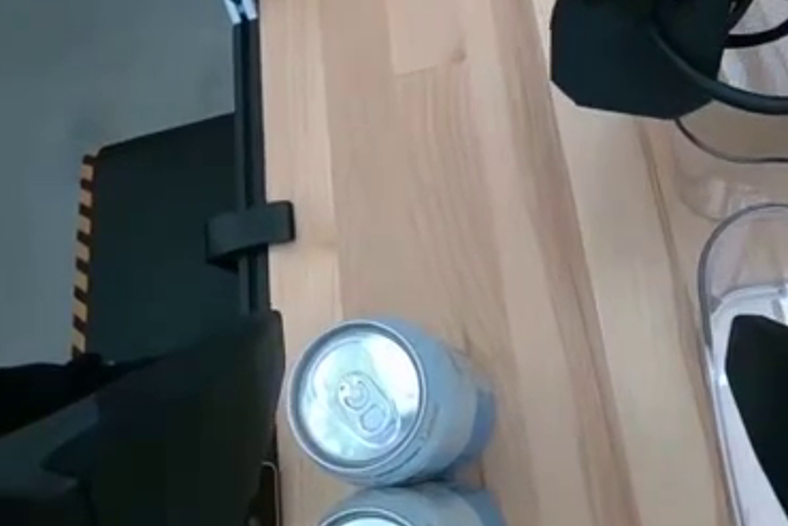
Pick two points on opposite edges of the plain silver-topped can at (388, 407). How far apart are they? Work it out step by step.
Actual span ≈ 6.0 cm
Edges: (344, 478), (433, 338)
Span in pixels = √((433 - 344)² + (478 - 338)²) = 166 px
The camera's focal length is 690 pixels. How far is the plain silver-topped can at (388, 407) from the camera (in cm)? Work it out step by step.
Depth = focal length · actual span / span in pixels = 690 · 6.0 / 166 = 24.9 cm
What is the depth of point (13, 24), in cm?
180.3
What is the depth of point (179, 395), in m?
0.074
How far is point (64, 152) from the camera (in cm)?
162.0
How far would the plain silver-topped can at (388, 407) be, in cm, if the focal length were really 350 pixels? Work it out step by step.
Depth = focal length · actual span / span in pixels = 350 · 6.0 / 166 = 12.7 cm
